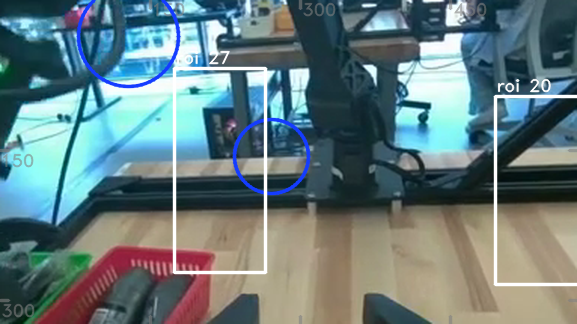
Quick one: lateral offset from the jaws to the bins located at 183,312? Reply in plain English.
Just about 8.5 cm to the left.

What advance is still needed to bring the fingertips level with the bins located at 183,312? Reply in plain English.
Still 25.8 cm.

